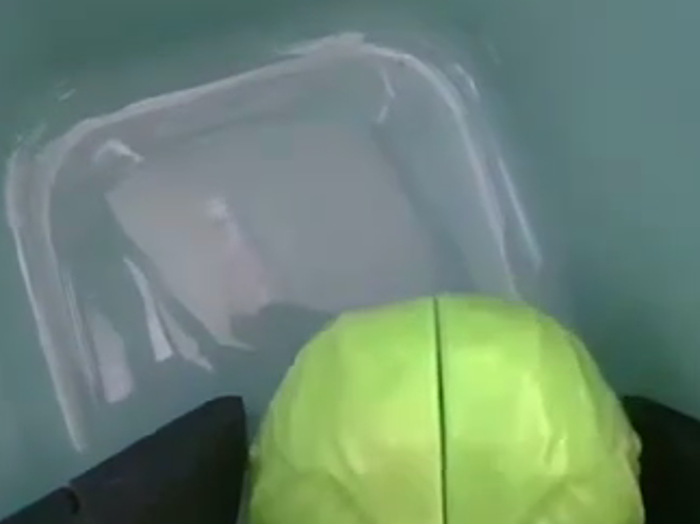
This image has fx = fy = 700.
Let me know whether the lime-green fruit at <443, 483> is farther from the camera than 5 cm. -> yes
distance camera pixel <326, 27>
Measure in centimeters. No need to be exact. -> 13 cm
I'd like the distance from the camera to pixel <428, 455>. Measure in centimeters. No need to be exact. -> 8 cm
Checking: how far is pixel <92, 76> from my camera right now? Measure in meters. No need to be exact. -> 0.12 m
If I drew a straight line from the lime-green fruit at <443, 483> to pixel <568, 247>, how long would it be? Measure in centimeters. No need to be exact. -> 6 cm
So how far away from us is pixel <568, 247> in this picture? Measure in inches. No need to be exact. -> 5 in
